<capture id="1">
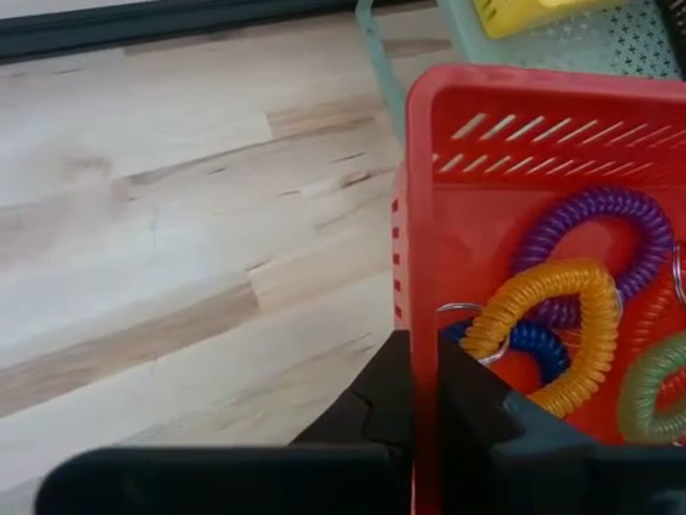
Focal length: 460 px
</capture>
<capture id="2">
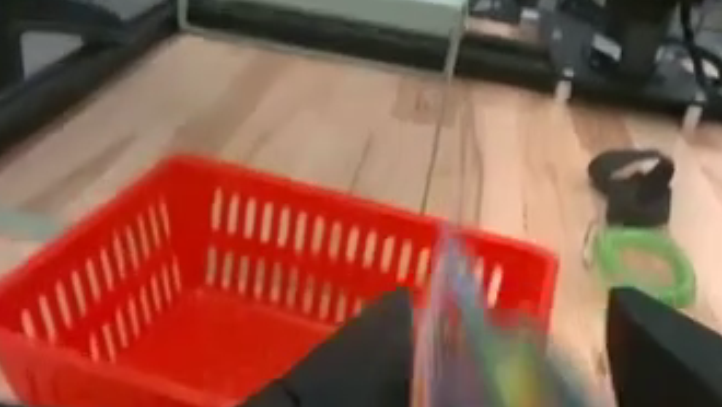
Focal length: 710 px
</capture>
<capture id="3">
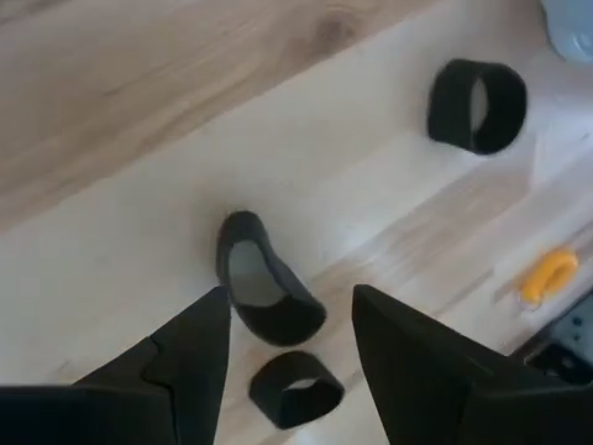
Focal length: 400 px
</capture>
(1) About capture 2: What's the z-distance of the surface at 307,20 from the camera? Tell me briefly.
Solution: 58.5 cm from the camera.
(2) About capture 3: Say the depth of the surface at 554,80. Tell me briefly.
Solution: It's roughly 22.2 cm from the lens.
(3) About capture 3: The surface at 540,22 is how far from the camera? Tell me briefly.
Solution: Its depth is about 19.5 cm.
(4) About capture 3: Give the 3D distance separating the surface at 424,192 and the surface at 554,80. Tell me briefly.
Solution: roughly 9.5 cm
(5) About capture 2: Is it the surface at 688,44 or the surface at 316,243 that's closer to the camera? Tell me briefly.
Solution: The surface at 316,243 is closest.
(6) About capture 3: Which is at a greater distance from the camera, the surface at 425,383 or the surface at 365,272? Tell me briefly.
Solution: The surface at 365,272 is further.
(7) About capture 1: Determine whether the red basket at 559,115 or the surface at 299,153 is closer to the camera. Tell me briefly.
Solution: It's the red basket at 559,115.
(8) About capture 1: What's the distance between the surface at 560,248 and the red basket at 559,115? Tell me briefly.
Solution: I get 6.1 cm.
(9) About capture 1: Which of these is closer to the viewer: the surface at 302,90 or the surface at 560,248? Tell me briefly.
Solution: the surface at 560,248
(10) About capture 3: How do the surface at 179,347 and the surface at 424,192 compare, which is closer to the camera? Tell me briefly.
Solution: The surface at 179,347.
